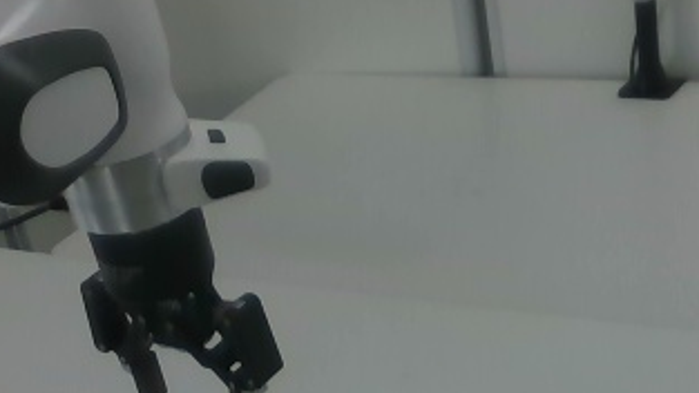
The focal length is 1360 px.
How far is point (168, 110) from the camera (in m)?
0.819
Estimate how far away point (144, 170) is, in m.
0.814
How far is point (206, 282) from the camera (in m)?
0.882
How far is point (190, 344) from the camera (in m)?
0.896
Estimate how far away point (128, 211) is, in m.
0.824
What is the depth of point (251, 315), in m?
0.877
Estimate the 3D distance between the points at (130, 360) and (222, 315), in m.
0.117
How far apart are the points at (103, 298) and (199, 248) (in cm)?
10.5
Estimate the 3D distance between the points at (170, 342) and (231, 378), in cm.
5.2
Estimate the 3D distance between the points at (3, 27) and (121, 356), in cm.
29.3
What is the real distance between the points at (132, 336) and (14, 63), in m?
0.257
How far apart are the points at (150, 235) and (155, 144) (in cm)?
6.2
